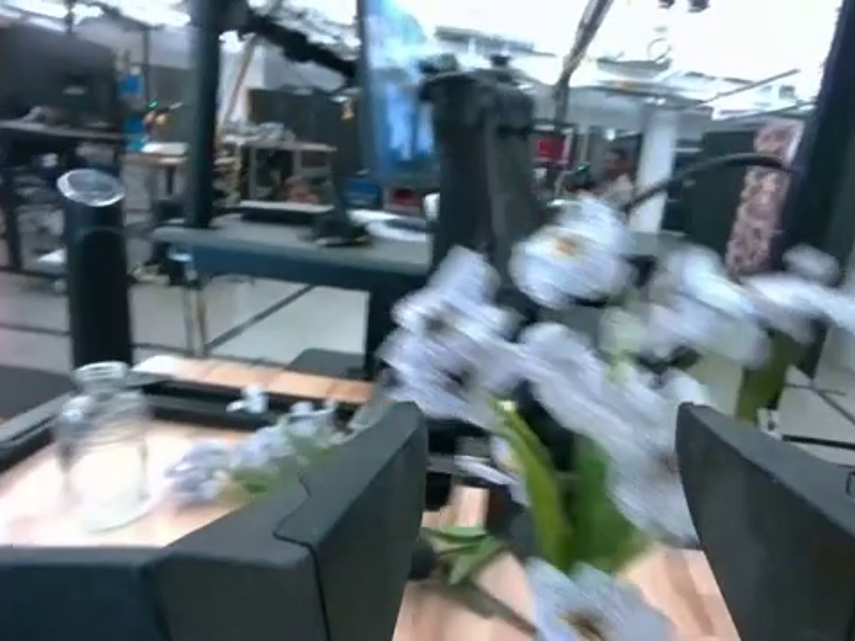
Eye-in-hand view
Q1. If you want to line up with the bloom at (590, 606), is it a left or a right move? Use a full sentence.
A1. To bring the tool in line with the bloom at (590, 606), nudge it right.

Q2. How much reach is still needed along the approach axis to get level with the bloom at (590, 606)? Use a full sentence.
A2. In the pointing direction, the distance still to close between the jaws and the bloom at (590, 606) is 2.5 inches.

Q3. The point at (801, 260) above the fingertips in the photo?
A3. Yes.

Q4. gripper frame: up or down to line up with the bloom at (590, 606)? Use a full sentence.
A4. For pointing at the bloom at (590, 606), the required vertical shift in the tool frame is down.

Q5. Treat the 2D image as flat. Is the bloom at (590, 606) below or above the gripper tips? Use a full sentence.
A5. The bloom at (590, 606) appears below the gripper tips in the 2D image.

